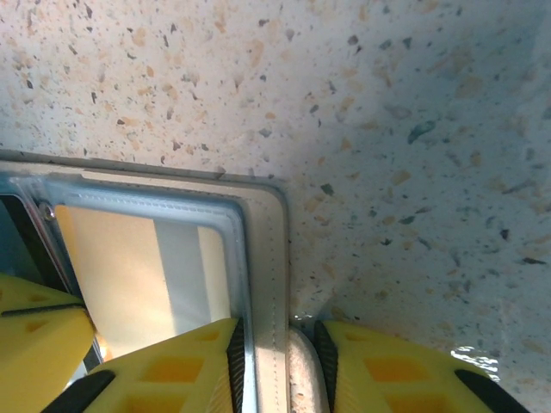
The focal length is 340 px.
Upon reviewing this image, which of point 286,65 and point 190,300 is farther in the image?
point 190,300

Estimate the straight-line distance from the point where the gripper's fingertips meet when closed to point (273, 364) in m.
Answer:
0.014

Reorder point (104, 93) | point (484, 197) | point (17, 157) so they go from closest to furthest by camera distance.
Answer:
point (484, 197) < point (104, 93) < point (17, 157)

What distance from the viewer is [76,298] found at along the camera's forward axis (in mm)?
116

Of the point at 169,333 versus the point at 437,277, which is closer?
the point at 437,277

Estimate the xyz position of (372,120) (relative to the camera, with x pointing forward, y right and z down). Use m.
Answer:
(0.063, 0.018, -0.017)

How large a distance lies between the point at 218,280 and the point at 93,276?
4.7 centimetres

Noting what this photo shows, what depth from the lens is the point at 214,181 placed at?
0.081m

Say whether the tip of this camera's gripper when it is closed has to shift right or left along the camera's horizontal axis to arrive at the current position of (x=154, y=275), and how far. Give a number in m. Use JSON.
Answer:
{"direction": "left", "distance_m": 0.037}

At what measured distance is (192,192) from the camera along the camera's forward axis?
0.084 metres

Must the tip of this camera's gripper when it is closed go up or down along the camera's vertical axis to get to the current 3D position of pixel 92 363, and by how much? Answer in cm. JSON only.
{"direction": "down", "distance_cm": 2.6}

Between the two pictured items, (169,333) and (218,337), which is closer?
(218,337)

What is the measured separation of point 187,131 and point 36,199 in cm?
6.4

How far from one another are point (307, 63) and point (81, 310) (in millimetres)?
108

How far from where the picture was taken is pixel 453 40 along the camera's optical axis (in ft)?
0.176

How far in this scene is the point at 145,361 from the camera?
0.223 ft

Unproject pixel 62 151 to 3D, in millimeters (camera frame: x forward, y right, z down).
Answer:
(96, -62, -17)

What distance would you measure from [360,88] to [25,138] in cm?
9.8

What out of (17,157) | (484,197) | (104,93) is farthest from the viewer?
(17,157)

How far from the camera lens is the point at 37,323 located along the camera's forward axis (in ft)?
0.330

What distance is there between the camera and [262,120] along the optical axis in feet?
0.232

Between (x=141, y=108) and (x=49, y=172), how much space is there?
0.041 metres

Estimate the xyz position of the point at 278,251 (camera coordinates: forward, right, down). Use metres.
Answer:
(0.082, 0.000, 0.010)

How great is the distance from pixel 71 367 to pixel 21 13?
0.104m

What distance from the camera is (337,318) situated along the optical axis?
8.7cm

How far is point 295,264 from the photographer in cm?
8.4

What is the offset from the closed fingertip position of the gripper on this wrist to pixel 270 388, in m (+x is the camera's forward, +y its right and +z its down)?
(0.012, -0.003, 0.021)
